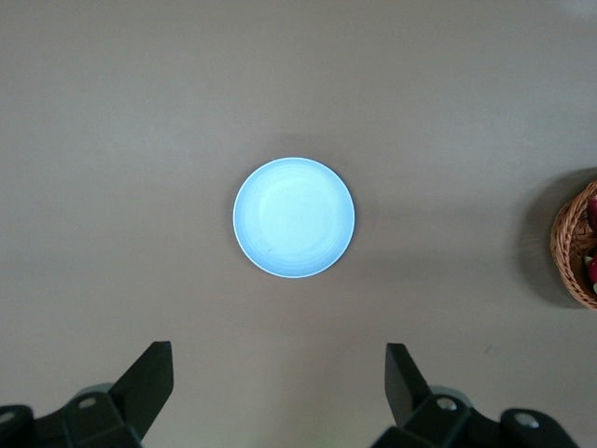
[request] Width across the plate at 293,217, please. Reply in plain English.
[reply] Roughly 20.1 centimeters.
